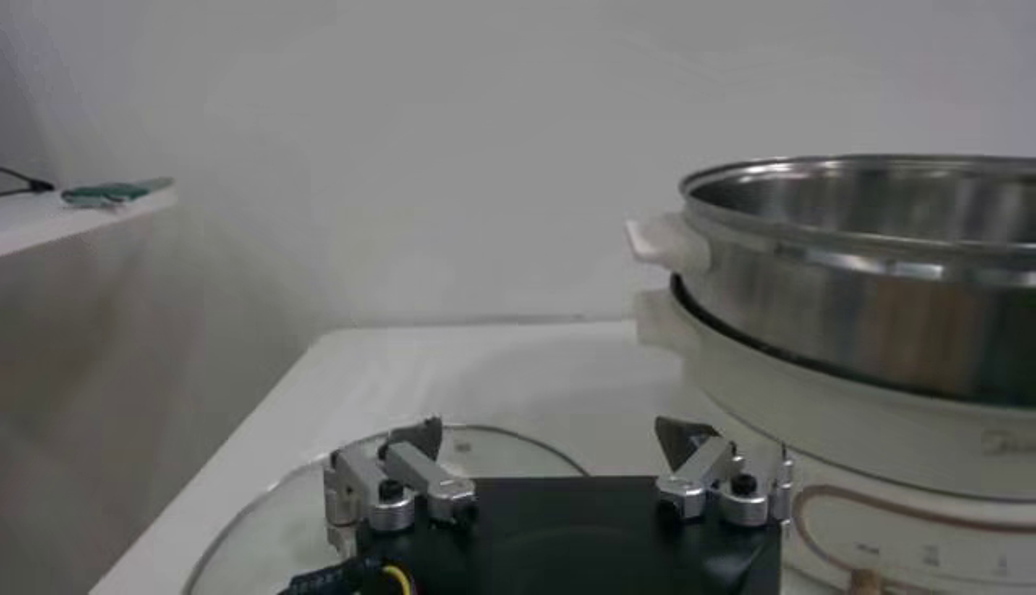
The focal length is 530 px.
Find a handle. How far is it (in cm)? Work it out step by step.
Position in the image: (667, 244)
Opposite edges: (630, 243), (708, 243)
Size in the image = 708 − 630 = 78 px
Actual size ≈ 4.8 cm
Distance from the camera = focal length × actual size / size in the image = 530 × 4.8 / 78 = 32.6 cm
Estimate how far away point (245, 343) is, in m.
0.739
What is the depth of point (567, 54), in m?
0.586
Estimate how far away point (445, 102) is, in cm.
61.1
